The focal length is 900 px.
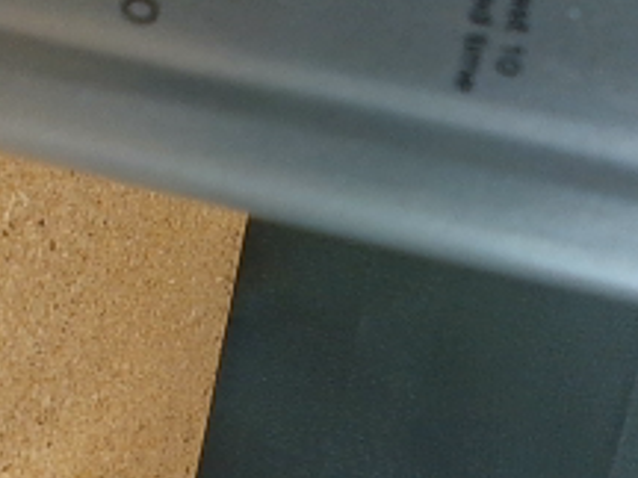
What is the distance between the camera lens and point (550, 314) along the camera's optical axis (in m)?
0.405

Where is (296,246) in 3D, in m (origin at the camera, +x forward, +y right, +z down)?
(0.440, -0.011, 0.004)

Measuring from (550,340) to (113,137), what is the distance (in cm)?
36.5

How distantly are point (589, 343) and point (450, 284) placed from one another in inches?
2.63

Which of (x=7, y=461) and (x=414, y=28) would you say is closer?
(x=414, y=28)

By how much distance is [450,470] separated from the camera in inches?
16.91

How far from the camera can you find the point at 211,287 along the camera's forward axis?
0.420 meters

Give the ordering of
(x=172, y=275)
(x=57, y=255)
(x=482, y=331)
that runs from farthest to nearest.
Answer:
1. (x=482, y=331)
2. (x=172, y=275)
3. (x=57, y=255)

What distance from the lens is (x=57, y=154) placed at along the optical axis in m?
0.068

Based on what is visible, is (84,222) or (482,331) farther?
(482,331)

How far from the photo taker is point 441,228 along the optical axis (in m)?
0.063

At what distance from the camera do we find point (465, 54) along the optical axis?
0.198 feet

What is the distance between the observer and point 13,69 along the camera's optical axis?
6.7cm

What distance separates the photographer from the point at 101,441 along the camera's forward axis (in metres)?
0.352

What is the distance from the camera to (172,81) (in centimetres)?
6.4

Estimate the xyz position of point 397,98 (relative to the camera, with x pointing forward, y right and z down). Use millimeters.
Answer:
(62, 5, -10)

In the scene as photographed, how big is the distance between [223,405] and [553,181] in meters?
0.416

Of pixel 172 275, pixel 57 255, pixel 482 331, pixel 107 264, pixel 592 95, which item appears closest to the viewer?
pixel 592 95

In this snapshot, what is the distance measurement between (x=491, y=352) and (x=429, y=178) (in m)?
0.365

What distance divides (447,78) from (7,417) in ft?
0.836

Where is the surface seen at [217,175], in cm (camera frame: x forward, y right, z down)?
(6.5, -0.7, -0.5)

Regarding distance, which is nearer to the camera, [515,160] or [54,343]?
[515,160]
